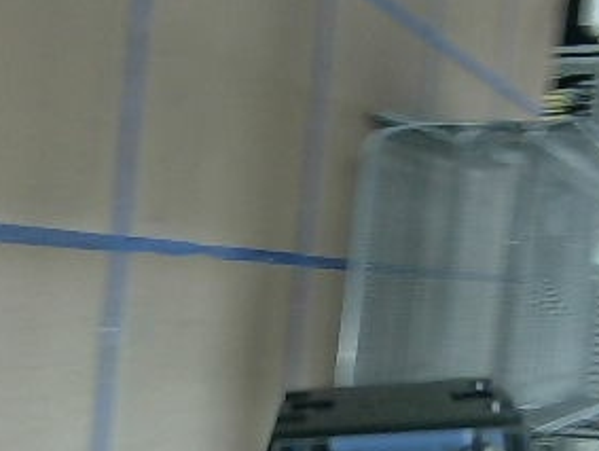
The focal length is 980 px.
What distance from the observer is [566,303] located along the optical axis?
100.1 centimetres

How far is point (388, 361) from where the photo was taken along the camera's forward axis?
3.045ft

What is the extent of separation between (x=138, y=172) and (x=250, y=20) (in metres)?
0.17

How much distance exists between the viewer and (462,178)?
0.93 meters

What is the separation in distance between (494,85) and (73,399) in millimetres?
807

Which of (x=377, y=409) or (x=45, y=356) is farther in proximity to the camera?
(x=45, y=356)

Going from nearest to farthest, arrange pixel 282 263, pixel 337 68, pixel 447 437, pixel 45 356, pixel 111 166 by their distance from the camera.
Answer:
1. pixel 447 437
2. pixel 45 356
3. pixel 111 166
4. pixel 282 263
5. pixel 337 68

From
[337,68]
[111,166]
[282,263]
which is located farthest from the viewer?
[337,68]

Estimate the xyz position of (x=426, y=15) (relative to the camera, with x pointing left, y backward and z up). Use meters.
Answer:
(-0.129, -1.021, 0.210)

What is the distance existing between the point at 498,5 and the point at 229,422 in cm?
71.0

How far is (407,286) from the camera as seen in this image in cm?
94.9

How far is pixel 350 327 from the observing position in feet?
2.88

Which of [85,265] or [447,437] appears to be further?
[85,265]

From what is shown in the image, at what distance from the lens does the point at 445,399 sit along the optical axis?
0.488 ft

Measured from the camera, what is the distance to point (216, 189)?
0.70 m

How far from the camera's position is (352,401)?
0.15 m

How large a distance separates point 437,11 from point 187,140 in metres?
0.47

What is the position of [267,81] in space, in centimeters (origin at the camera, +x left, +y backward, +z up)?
(2.3, -75.4, 10.7)

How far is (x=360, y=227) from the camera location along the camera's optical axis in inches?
34.85

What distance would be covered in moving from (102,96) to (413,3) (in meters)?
0.48

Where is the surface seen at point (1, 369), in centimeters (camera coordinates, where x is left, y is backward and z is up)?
(15.9, -52.3, -7.7)

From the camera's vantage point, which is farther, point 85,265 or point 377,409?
point 85,265

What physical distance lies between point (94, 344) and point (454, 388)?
0.46 m
